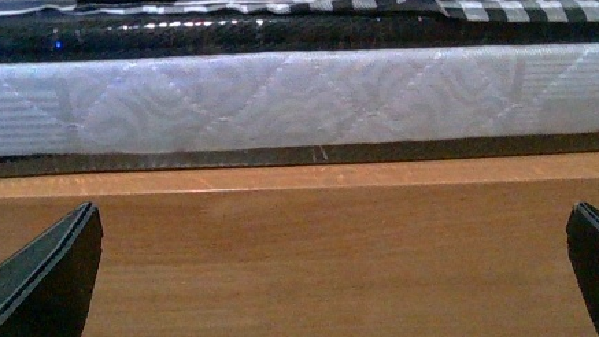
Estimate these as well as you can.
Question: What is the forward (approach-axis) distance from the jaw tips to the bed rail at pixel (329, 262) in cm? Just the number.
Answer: 15.0

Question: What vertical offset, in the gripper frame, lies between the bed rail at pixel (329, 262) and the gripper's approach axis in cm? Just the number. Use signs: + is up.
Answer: -16.8

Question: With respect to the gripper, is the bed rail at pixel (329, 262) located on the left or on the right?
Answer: right

